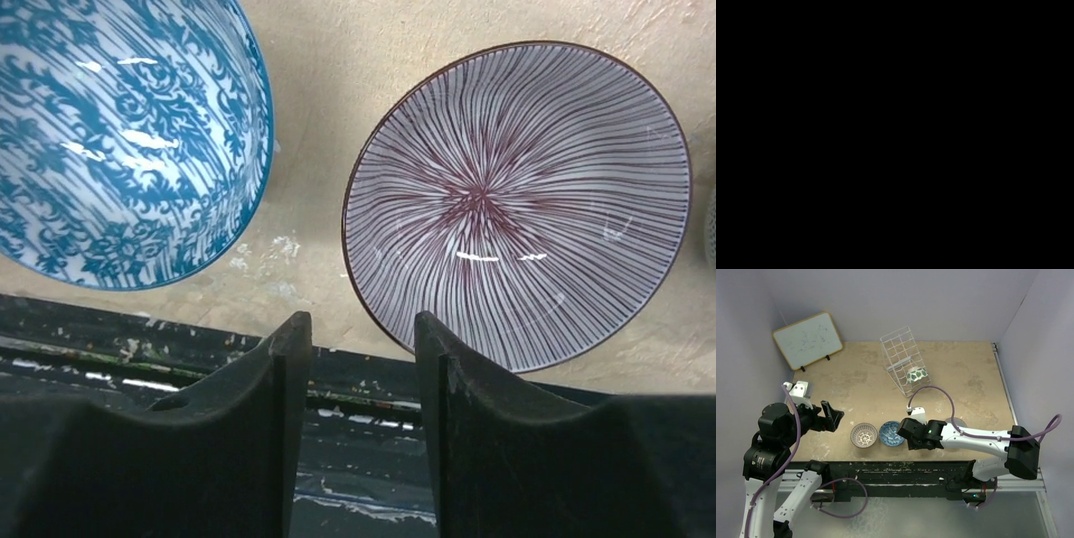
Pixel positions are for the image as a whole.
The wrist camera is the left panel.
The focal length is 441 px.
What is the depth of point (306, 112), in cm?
18.5
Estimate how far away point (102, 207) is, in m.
0.177
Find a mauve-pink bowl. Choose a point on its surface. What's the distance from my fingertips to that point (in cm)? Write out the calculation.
Where the fingertips would meet: pixel (361, 321), depth: about 15.0 cm
Mauve-pink bowl: pixel (515, 201), depth: about 18.5 cm
Forward = object depth - fingertip depth = 18.5 - 15.0 = 3.5 cm
Right of the fingertips: about 6.4 cm
Down from the fingertips: about -4.6 cm
Total distance = sqrt(forward^2 + right^2 + down^2) = sqrt(3.5^2 + 6.4^2 + (-4.6)^2) = 8.6 cm
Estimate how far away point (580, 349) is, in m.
0.161
